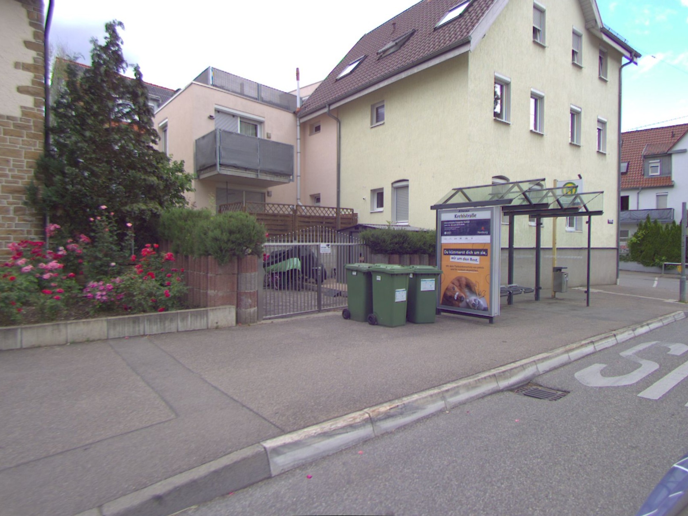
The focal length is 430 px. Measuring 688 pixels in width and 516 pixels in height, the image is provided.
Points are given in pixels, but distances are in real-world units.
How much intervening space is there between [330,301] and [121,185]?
206 inches

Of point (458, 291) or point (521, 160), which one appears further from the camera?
point (521, 160)

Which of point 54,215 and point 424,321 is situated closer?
point 424,321

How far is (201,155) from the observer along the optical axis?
14.8 m

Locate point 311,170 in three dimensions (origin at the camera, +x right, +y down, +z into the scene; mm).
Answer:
(-1457, -3765, 19088)

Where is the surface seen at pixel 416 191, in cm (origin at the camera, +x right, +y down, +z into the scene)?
(240, -210, 1401)

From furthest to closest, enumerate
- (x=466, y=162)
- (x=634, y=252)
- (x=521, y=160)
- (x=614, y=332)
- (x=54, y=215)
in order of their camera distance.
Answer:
1. (x=634, y=252)
2. (x=521, y=160)
3. (x=466, y=162)
4. (x=54, y=215)
5. (x=614, y=332)

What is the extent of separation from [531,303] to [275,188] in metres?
11.4

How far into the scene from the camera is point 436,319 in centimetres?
835

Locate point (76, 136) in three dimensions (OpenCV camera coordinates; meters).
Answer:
(-5.72, -2.50, 9.12)

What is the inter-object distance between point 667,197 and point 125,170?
4207 centimetres

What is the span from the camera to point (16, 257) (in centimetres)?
769

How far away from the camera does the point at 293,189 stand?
1901cm

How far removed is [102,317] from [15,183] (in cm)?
555

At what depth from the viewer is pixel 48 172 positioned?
32.0 ft

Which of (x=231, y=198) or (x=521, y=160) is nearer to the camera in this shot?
(x=521, y=160)

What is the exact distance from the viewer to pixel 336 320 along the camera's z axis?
7.97 metres

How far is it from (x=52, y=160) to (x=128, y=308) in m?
4.83

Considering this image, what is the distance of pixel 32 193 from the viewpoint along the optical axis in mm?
9416

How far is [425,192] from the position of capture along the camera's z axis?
13732mm

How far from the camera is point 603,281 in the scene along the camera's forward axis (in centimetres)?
1781

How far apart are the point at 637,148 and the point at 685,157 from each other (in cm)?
490

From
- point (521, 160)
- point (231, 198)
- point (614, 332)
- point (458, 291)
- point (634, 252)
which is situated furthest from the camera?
point (634, 252)
